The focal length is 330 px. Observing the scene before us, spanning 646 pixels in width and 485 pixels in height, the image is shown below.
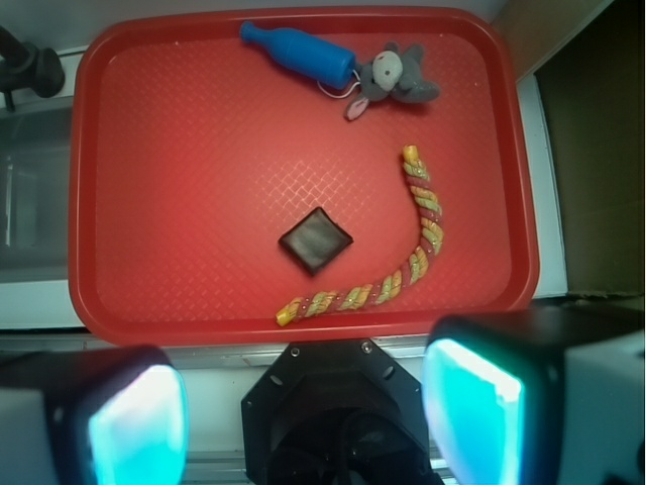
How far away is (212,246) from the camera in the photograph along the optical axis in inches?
11.15

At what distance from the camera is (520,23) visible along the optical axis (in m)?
0.273

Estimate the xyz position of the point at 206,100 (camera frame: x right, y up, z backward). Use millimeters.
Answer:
(-90, 131, -293)

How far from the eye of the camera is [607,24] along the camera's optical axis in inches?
8.66

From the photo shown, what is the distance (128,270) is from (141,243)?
0.026 meters

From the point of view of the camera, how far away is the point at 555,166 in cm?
30.4

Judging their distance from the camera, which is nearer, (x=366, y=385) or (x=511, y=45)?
(x=366, y=385)

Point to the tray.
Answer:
[202,153]

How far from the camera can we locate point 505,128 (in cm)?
29.2

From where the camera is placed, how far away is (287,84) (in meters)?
0.296

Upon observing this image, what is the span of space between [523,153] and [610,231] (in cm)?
9.7

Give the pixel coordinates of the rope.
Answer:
(420,259)

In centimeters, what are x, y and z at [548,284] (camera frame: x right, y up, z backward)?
(22.2, -3.4, -29.4)

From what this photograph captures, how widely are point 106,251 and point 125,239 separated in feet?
0.063

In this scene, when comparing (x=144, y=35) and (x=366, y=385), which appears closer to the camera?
(x=366, y=385)

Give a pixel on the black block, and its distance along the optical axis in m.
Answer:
(316, 240), 0.265 m

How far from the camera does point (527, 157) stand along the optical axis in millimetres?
286

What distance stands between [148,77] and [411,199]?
262 millimetres

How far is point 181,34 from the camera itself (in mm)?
293
